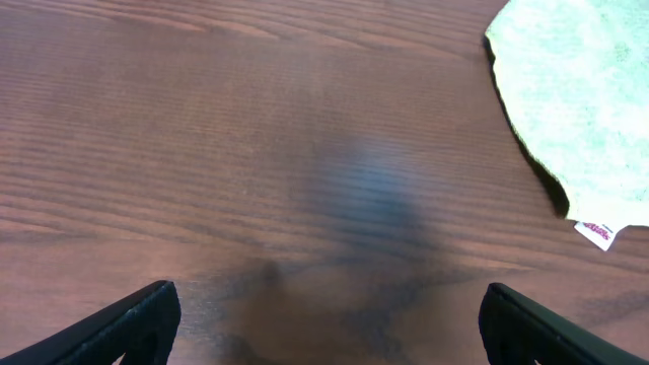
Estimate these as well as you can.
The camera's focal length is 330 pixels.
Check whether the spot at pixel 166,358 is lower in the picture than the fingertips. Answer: yes
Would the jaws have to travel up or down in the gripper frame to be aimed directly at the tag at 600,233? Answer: down
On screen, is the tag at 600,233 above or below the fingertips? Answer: above
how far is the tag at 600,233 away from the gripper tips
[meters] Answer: roughly 0.211 m
